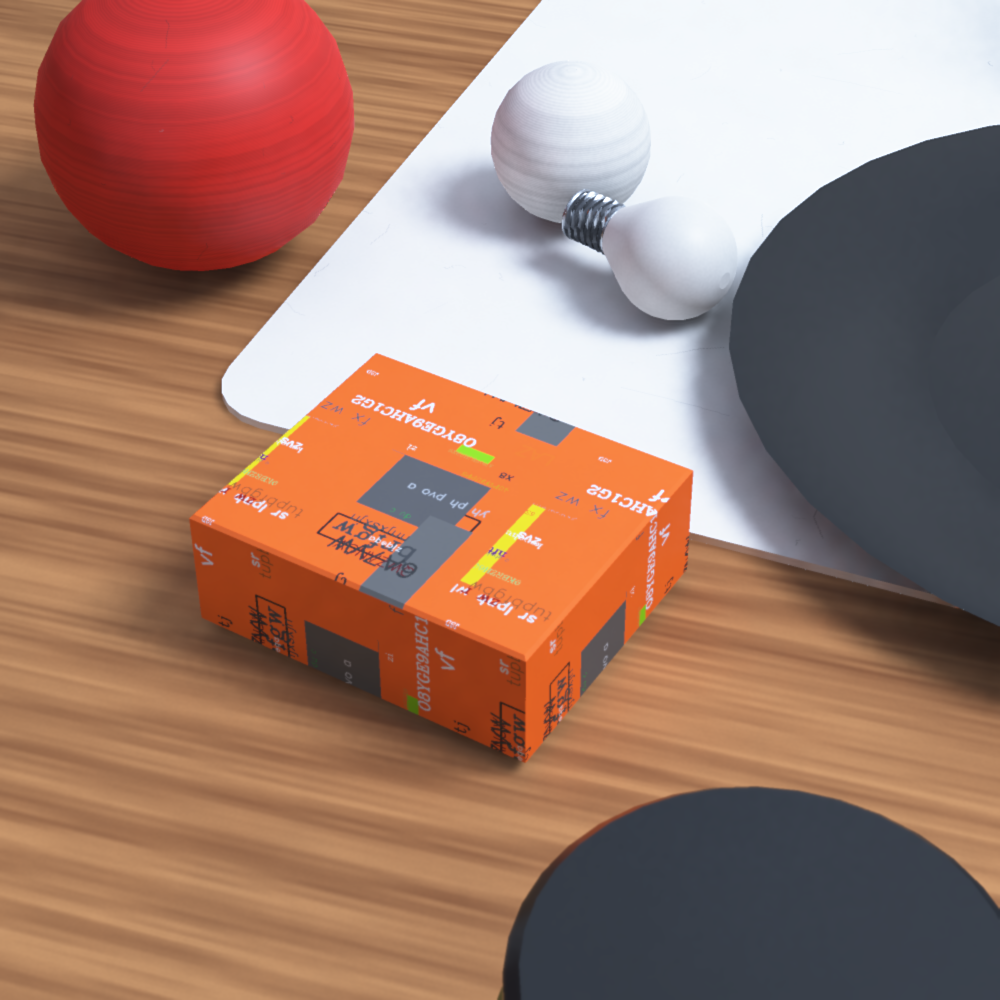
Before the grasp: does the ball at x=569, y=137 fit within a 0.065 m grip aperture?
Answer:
Yes
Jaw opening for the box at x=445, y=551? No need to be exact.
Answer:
0.09 m
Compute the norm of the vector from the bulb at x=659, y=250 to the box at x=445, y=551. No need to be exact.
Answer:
0.13 m
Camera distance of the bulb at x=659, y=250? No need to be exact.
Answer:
0.53 m
